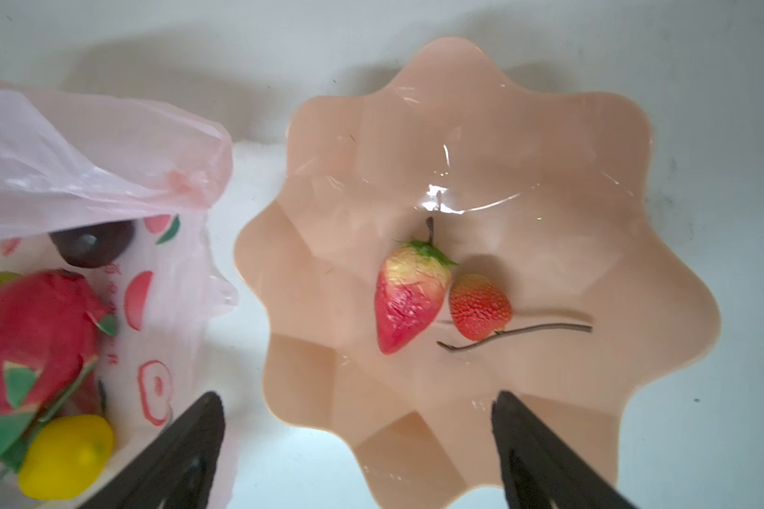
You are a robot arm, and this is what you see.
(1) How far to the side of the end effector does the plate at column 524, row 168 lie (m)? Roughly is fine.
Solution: Roughly 0.11 m to the right for the plate at column 524, row 168.
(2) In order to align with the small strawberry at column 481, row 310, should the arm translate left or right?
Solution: Right, as far as I can tell.
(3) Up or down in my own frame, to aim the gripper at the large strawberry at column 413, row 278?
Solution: For pointing at the large strawberry at column 413, row 278, the required vertical shift in the tool frame is down.
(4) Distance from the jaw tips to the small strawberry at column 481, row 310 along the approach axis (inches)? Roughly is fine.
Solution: Approximately 4 in.
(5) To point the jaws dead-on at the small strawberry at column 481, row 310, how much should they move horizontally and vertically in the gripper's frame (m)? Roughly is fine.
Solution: The in-plane displacement from the gripper axis to the small strawberry at column 481, row 310 amounts to 0.08 m to the right and 0.04 m down.
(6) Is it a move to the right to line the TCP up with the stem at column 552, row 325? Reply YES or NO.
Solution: YES
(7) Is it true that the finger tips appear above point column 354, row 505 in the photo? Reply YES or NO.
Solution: YES.
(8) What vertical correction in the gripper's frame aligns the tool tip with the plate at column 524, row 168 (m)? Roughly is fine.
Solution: The gripper's vertical error to the plate at column 524, row 168, expressed in its own frame, is 0.03 m up.
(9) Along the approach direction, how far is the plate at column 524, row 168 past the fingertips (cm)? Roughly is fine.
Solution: 14 cm along the approach axis.
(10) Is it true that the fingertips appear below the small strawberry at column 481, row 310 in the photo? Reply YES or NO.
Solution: YES.
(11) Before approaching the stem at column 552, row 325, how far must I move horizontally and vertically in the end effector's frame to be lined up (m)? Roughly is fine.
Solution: The in-plane displacement from the gripper axis to the stem at column 552, row 325 amounts to 0.13 m to the right and 0.05 m down.
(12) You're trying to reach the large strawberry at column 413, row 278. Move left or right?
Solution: It's right for the large strawberry at column 413, row 278.
